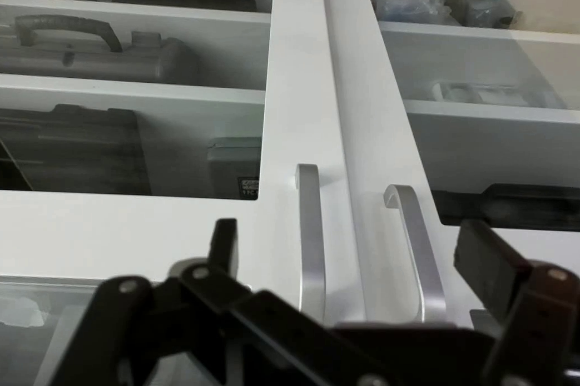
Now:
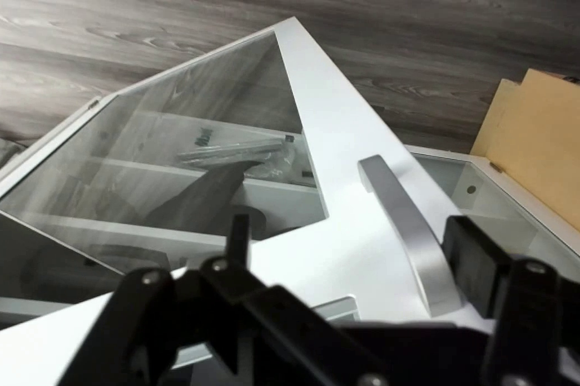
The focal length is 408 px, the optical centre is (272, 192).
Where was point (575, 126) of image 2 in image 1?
out of view
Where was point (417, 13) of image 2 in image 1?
out of view
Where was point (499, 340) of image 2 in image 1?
on the gripper
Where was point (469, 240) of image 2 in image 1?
on the gripper
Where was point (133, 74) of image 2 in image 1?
out of view
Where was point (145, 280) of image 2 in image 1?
on the gripper
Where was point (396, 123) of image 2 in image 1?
out of view
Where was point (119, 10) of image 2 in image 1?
out of view
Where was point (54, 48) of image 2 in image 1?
out of view
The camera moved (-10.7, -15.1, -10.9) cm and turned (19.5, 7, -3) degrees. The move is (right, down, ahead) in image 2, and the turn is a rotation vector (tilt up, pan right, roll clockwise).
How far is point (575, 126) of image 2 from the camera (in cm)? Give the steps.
Same point in image 1: out of view, so can't triangulate
Depth: about 99.9 cm
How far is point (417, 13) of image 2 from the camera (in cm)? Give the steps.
Same point in image 1: out of view, so can't triangulate
Depth: about 121.2 cm
